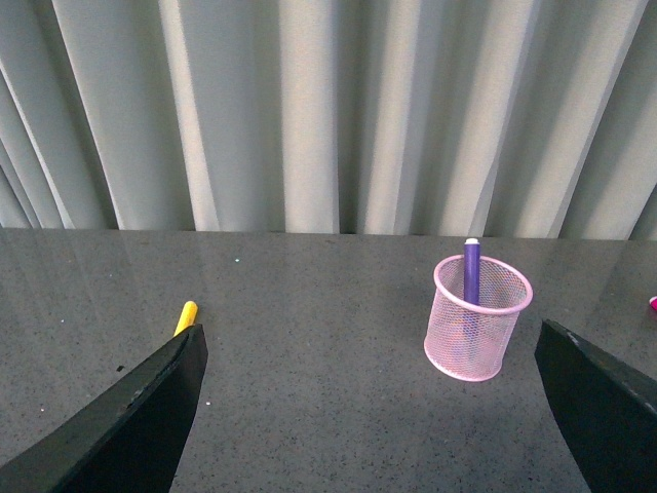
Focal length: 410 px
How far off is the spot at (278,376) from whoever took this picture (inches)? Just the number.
16.0
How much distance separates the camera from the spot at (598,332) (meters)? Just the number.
0.479
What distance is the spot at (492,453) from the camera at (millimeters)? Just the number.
340
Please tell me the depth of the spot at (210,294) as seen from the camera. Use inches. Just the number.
20.4
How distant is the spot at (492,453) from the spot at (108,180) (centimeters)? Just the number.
59.9
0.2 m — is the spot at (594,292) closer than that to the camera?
no
